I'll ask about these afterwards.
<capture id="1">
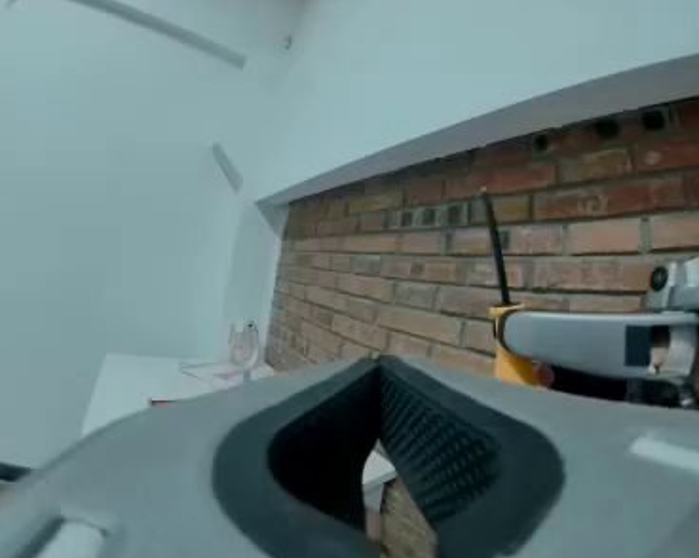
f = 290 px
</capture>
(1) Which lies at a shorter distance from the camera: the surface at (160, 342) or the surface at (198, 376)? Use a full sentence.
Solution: Of the surface at (198, 376) and the surface at (160, 342), the one nearer the lens is the surface at (198, 376).
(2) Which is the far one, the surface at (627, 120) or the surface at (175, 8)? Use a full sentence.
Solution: Comparing how far the surface at (627, 120) and the surface at (175, 8) are from the camera, the farther is the surface at (175, 8).
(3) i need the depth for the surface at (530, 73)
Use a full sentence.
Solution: The distance from the camera to the surface at (530, 73) is 289 millimetres.
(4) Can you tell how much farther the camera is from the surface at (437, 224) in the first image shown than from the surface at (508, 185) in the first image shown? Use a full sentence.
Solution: How much farther the surface at (437, 224) in the first image shown is than the surface at (508, 185) in the first image shown from the camera: 126 millimetres.
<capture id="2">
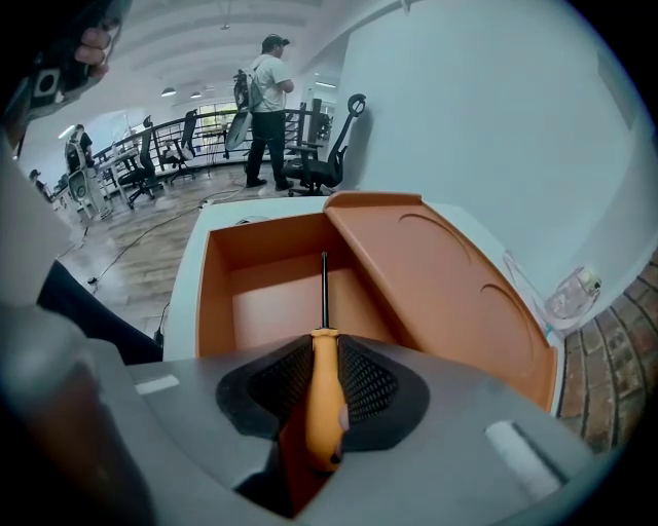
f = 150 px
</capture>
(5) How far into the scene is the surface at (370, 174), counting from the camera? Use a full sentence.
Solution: In this image, the depth of the surface at (370, 174) is roughly 1222 millimetres.
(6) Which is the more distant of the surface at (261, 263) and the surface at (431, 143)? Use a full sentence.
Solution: Comparing how far the surface at (261, 263) and the surface at (431, 143) are from the camera, the farther is the surface at (431, 143).
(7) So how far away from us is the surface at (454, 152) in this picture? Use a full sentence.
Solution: The distance between the lens and the surface at (454, 152) is 551 millimetres.
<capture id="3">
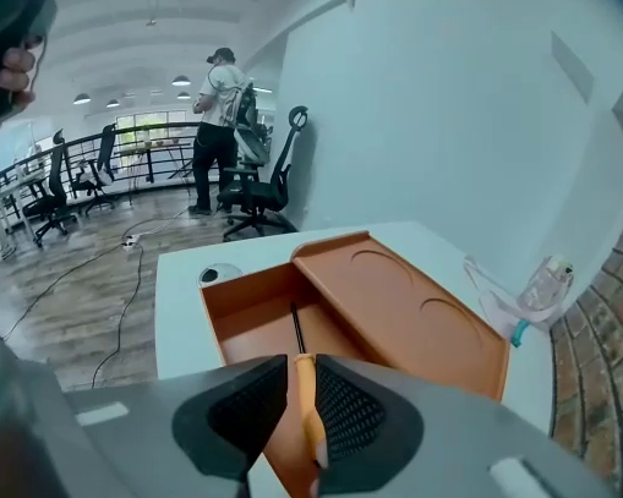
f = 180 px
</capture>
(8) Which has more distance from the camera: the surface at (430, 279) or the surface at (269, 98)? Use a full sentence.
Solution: Of the surface at (269, 98) and the surface at (430, 279), the one sitting further away is the surface at (269, 98).
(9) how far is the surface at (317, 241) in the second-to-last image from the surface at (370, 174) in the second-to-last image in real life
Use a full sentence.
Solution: A string stretched from the surface at (370, 174) in the second-to-last image to the surface at (317, 241) in the second-to-last image would measure 1341 millimetres.
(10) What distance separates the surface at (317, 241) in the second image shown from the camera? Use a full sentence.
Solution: The surface at (317, 241) in the second image shown is at a depth of 164 millimetres.
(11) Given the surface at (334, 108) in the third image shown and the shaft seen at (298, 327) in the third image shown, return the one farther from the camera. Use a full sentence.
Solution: Depth comparison of the surface at (334, 108) in the third image shown and the shaft seen at (298, 327) in the third image shown: the farther is the surface at (334, 108) in the third image shown.
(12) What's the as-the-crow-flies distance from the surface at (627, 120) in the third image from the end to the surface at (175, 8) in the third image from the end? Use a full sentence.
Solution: From the surface at (627, 120) in the third image from the end to the surface at (175, 8) in the third image from the end it is 1759 millimetres.
